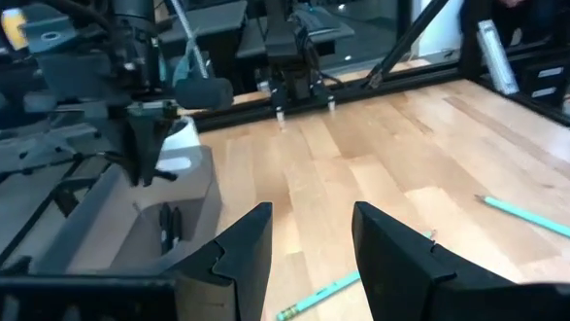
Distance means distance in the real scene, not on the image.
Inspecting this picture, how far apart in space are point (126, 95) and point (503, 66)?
2.120 ft

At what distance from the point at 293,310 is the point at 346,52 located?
2.793ft

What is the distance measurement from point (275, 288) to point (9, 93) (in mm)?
3206

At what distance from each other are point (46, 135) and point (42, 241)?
139.9 centimetres

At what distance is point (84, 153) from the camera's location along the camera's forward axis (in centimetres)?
258.2

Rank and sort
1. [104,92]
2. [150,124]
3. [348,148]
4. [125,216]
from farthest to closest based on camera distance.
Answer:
1. [348,148]
2. [125,216]
3. [150,124]
4. [104,92]

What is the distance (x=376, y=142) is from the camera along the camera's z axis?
0.512 m

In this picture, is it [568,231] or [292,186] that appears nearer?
[568,231]

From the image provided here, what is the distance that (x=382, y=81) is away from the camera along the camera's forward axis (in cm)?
64.3

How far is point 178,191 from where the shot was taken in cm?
44.9

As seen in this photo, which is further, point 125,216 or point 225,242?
point 125,216

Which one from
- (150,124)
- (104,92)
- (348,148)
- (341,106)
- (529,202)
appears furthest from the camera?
(341,106)

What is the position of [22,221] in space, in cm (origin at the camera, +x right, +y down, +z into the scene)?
(-162.7, 37.7, 193.1)

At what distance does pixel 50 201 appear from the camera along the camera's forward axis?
6.840ft

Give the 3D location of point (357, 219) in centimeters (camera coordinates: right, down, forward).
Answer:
(2.3, 1.8, 9.7)

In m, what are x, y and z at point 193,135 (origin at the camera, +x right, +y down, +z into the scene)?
(-0.147, -0.040, 0.508)

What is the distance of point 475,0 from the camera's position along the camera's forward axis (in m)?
0.588

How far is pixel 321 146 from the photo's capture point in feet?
1.731

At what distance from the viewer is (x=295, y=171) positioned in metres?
0.478

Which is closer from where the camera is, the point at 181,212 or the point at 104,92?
the point at 104,92

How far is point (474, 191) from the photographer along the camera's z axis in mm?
380

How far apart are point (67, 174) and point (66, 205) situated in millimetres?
2283

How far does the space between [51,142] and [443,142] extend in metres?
3.171
